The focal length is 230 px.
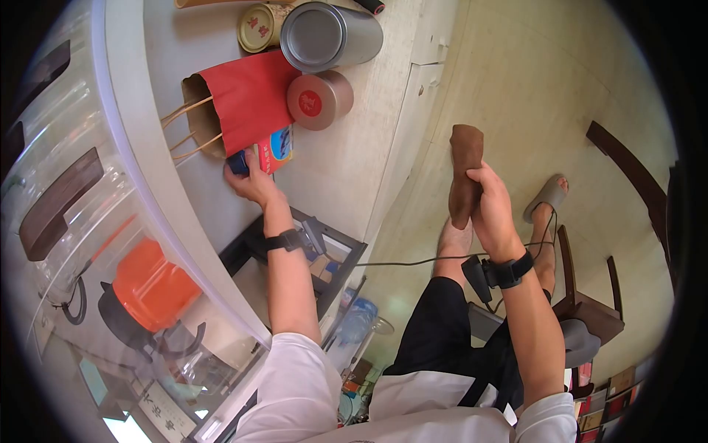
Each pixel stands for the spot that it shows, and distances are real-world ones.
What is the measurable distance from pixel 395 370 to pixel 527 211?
2.545 ft

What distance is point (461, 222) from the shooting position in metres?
0.288

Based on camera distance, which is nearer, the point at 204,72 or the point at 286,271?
the point at 204,72

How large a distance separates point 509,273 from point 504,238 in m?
0.045

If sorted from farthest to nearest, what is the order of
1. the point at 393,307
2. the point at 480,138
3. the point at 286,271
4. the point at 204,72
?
the point at 393,307 > the point at 286,271 > the point at 480,138 > the point at 204,72

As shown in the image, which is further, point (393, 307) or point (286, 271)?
point (393, 307)

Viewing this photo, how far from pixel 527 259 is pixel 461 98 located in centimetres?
62.8

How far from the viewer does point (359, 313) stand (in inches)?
64.54

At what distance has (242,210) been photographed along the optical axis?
53.0cm

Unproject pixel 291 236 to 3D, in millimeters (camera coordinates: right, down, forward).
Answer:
(-79, 27, 372)

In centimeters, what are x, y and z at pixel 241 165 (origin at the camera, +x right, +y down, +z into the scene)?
(-19.2, -10.7, 40.8)

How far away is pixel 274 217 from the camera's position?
37.6 centimetres

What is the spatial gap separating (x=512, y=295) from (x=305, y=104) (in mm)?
423

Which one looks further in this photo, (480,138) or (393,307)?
(393,307)

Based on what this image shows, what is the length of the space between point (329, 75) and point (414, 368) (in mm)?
604

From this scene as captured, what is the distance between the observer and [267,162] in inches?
17.41

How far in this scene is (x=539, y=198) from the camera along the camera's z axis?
60.9cm

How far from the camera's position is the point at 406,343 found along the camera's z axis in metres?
0.456

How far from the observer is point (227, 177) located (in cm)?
42.1

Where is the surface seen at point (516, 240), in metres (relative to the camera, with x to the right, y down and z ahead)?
(0.226, 0.027, 0.223)

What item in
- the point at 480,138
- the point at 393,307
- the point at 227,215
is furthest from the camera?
the point at 393,307

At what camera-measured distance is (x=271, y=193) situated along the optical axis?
388 mm

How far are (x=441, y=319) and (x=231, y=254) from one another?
545 mm
